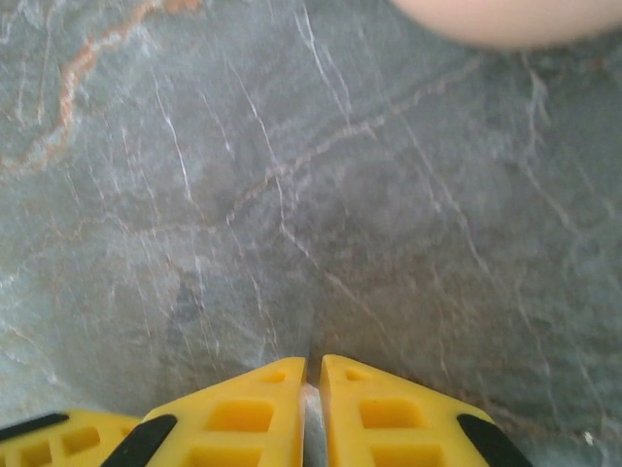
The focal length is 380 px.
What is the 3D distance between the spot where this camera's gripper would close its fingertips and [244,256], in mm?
34

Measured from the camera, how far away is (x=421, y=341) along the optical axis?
7.7 centimetres

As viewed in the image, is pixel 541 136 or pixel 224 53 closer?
pixel 541 136

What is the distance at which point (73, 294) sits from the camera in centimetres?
15.0

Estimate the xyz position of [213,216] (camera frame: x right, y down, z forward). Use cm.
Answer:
(-2.6, -0.4, 9.8)

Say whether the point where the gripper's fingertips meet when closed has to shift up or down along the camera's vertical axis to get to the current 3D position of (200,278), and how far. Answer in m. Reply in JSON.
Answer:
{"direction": "up", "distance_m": 0.022}

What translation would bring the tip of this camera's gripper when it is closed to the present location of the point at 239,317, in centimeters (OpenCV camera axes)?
(-2.1, -1.1, 1.0)

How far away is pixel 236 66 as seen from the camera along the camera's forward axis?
0.270ft

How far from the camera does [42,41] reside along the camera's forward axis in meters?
0.116

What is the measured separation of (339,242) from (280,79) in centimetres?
3.6

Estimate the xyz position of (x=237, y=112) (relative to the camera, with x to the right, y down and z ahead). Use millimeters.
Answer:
(-17, -26, 85)

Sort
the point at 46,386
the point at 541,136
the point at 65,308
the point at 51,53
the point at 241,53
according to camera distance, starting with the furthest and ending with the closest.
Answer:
the point at 46,386 → the point at 65,308 → the point at 51,53 → the point at 241,53 → the point at 541,136

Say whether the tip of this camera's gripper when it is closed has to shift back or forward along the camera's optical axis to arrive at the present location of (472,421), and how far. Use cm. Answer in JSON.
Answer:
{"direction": "back", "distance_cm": 3.3}

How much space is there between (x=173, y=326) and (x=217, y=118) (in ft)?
0.226

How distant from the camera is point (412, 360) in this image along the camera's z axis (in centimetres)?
7.9

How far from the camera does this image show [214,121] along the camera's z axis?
0.089m

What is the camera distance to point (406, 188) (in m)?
0.070

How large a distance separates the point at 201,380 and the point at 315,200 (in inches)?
3.01

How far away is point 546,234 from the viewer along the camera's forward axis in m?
0.061

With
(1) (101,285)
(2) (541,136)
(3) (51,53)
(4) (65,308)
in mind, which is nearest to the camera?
(2) (541,136)

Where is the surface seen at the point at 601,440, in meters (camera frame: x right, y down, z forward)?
(0.049, 0.036, 0.065)

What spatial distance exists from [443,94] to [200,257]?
7.4cm

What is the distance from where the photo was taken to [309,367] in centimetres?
9.5

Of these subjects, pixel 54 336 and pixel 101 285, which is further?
pixel 54 336

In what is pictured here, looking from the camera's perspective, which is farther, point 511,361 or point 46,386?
point 46,386

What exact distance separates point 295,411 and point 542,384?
4.4cm

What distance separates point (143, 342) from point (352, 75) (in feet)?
0.376
